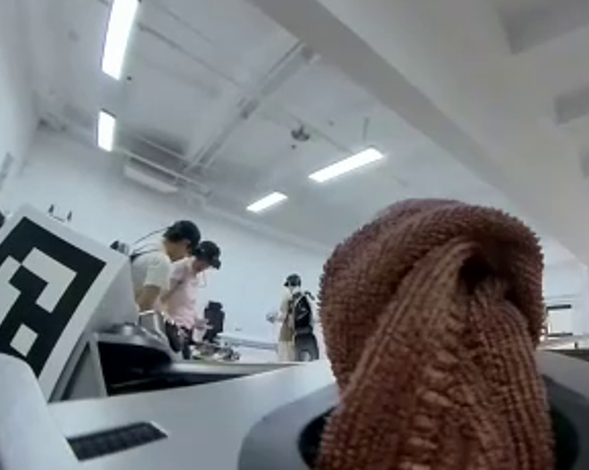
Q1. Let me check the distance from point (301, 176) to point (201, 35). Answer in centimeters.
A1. 331.2 centimeters.

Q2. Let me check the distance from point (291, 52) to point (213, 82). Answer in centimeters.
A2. 138.9 centimeters.

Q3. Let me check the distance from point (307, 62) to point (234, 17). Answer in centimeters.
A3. 90.6 centimeters.

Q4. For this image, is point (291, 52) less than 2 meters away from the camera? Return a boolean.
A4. False

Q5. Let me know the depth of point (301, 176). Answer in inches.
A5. 243.7 inches.

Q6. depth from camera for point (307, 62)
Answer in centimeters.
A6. 323.8 centimeters.

